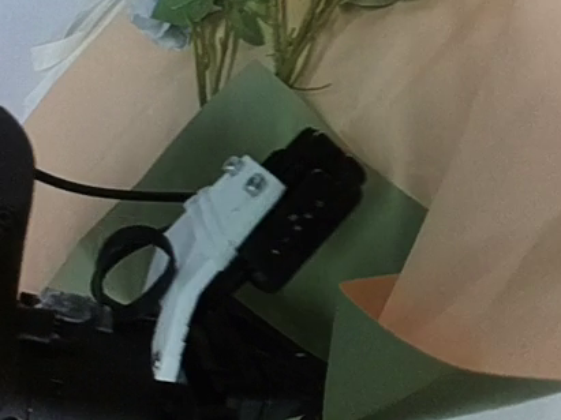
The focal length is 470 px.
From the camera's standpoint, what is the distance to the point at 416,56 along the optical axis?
0.264 meters

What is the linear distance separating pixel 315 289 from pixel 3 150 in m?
0.182

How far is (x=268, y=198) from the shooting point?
144 millimetres

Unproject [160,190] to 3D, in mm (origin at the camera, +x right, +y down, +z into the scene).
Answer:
(-80, -13, 305)

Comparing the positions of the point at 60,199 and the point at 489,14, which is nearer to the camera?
the point at 489,14

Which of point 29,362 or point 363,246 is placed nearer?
point 29,362

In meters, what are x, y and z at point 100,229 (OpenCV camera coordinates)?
(-0.127, 0.014, 0.317)

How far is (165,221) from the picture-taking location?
0.976ft

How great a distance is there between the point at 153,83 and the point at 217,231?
234 mm

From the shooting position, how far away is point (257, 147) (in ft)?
0.936

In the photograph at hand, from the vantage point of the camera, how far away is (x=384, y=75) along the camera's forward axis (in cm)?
26.8

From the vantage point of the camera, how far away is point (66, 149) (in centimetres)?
35.9

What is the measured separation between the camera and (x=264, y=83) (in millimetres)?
299

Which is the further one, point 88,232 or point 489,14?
point 88,232

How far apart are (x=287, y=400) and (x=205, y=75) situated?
0.793 feet

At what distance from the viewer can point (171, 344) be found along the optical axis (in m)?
0.145

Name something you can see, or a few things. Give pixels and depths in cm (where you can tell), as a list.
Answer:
- paper (557,142)
- ribbon (93,22): 40.5 cm

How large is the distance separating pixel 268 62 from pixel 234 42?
36 mm
